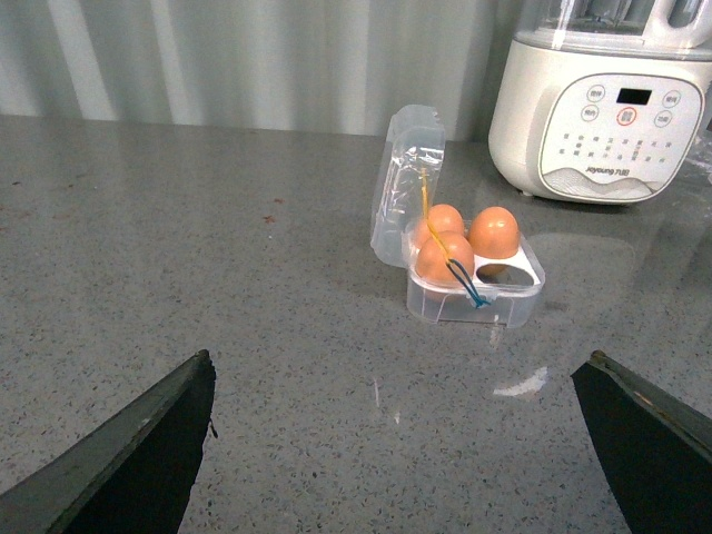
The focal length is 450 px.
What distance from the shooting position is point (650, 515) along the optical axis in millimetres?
80

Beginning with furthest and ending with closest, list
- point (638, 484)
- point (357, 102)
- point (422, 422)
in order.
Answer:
point (357, 102), point (422, 422), point (638, 484)

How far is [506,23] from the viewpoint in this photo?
657 mm

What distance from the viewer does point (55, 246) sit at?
400mm

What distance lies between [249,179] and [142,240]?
182 millimetres

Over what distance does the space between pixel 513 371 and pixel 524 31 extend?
0.439m

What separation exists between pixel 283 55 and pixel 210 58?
0.383 feet

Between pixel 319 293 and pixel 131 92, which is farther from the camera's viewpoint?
pixel 131 92

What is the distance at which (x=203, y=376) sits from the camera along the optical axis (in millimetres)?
94

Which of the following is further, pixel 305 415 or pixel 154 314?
pixel 154 314

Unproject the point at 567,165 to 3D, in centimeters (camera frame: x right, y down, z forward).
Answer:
(23.1, -11.8, 48.0)

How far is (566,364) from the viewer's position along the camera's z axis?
300 mm

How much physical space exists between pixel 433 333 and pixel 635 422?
0.779 feet

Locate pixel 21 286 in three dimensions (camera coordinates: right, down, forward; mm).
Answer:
(-263, 10, 347)

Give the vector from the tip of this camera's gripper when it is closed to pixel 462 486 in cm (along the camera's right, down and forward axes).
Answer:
(4.5, 8.5, 11.9)

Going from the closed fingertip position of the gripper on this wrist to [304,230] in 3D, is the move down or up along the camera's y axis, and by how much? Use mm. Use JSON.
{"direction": "up", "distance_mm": 64}

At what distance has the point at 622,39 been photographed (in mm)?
454

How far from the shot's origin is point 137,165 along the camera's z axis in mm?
588

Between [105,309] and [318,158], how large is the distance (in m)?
0.395

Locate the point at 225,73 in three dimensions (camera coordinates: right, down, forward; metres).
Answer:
(-0.211, -0.324, 0.716)

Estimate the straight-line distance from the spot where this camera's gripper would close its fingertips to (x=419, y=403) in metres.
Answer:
0.175

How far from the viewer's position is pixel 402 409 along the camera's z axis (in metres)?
0.259

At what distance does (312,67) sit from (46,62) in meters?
0.437

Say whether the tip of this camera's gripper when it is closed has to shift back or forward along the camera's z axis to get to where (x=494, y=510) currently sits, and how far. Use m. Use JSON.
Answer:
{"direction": "forward", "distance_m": 0.109}

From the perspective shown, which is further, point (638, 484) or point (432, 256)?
point (432, 256)

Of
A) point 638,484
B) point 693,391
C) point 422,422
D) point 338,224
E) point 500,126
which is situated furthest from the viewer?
point 500,126

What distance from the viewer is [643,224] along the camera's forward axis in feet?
1.638
